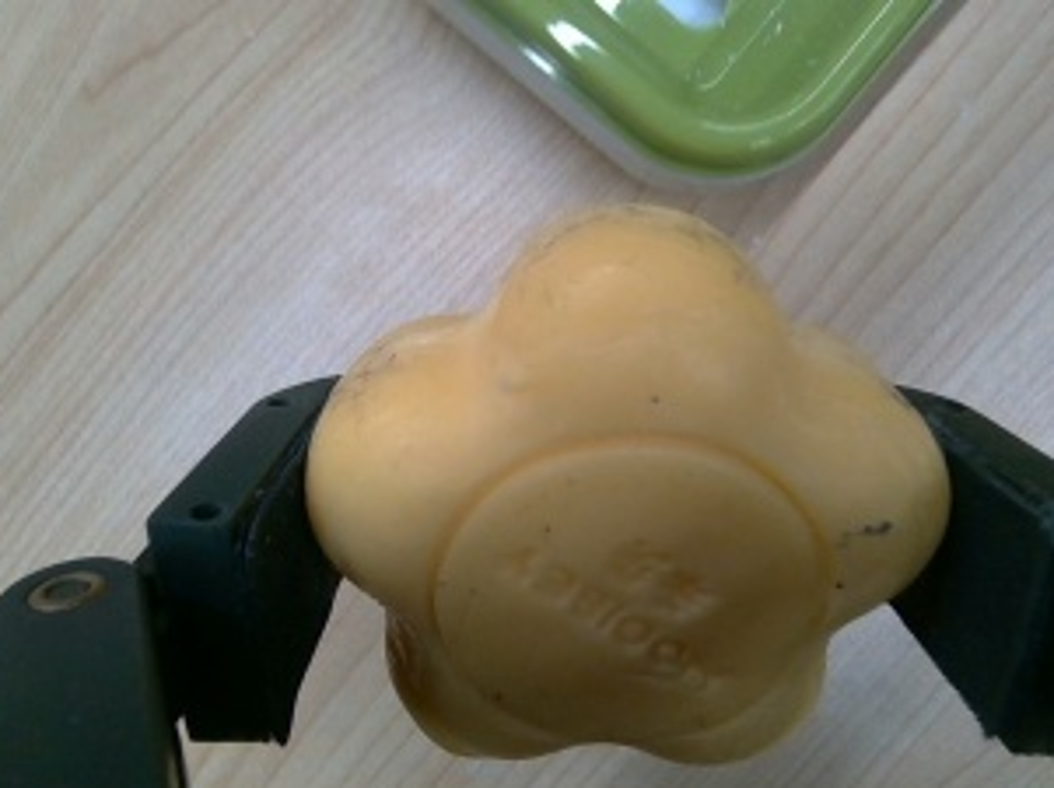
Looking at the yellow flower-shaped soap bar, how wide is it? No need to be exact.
I'd put it at 54 mm.
